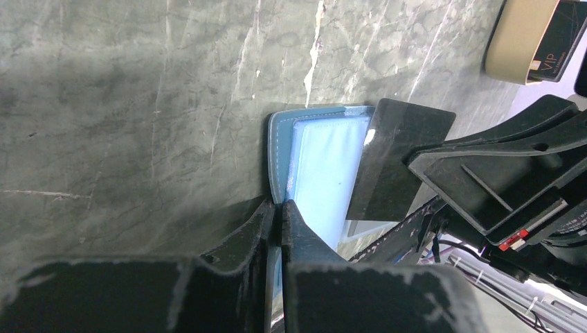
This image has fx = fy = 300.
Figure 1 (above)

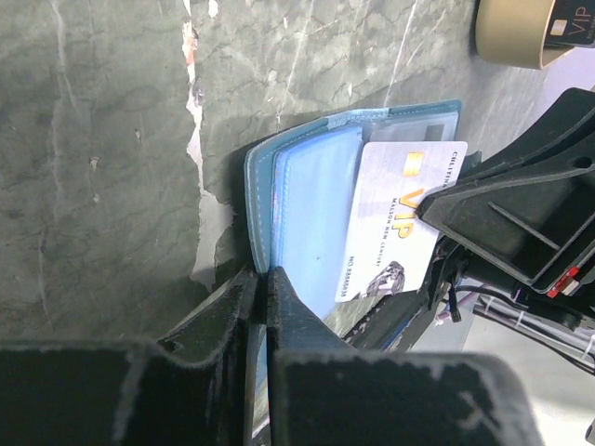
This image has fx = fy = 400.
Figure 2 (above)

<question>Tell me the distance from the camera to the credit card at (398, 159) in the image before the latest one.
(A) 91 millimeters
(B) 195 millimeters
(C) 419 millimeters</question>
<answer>(B)</answer>
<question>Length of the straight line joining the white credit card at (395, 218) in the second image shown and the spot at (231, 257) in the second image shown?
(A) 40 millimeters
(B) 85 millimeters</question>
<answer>(B)</answer>
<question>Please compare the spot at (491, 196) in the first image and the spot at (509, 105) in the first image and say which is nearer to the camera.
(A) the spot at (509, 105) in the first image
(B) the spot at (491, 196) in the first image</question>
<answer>(B)</answer>
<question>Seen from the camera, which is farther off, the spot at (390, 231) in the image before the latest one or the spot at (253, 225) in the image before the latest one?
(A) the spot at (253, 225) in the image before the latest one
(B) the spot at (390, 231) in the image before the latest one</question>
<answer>(B)</answer>
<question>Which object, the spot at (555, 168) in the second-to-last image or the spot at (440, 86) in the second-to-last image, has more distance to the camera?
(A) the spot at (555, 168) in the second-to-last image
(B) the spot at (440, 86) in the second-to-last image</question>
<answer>(B)</answer>
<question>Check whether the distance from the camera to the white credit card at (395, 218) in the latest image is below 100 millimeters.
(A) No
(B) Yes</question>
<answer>(A)</answer>
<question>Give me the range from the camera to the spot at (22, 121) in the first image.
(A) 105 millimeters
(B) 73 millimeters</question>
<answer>(B)</answer>
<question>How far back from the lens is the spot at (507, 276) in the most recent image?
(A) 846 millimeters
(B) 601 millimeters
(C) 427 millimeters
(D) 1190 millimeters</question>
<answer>(C)</answer>
